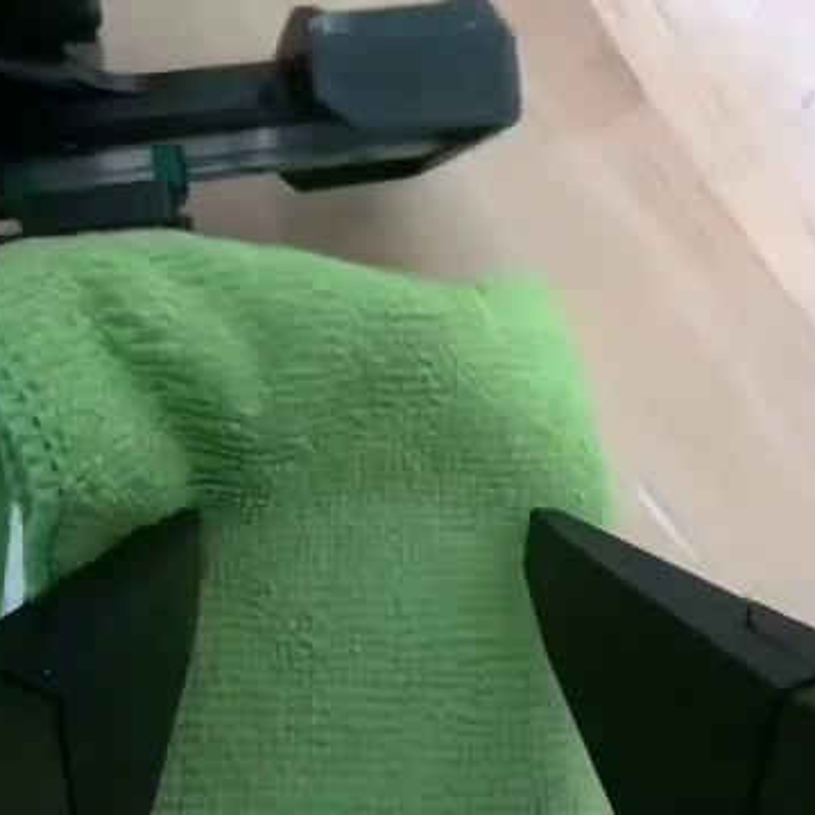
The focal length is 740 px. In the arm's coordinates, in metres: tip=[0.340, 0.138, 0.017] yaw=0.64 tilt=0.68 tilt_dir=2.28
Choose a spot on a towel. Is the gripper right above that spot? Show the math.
Towel: pixel (313, 408)
Where the gripper would land: (381, 541)
Offset right in the picture ≈ -0.010 m
Offset up in the picture ≈ 0.019 m
Picture right, in the arm's axes = (cos(yaw), sin(yaw)) = (cos(0.64), sin(0.64)) = (0.802, 0.597)
Picture up, in the arm's axes = (-sin(yaw), cos(yaw)) = (-0.597, 0.802)
Move = offset right × picture right + offset up × picture up = -0.010 × (0.802, 0.597) + 0.019 × (-0.597, 0.802) = (-0.019, 0.009) m
Target = tip + move = (0.340, 0.138) + (-0.019, 0.009) = (0.321, 0.147) m
Distance to move = √((-0.019)² + 0.009²) = 0.021 m
Lined up (within 0.02 m)? 0.021 ≥ 0.02, so no
